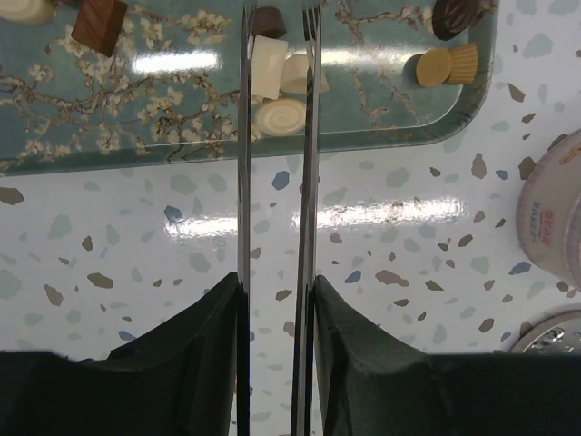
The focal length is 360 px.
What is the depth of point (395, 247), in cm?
29.5
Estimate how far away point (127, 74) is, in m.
0.239
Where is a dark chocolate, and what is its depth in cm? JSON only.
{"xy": [452, 15], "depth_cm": 22.7}
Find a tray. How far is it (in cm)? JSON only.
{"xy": [79, 109], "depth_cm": 24.4}
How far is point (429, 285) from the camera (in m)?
0.308
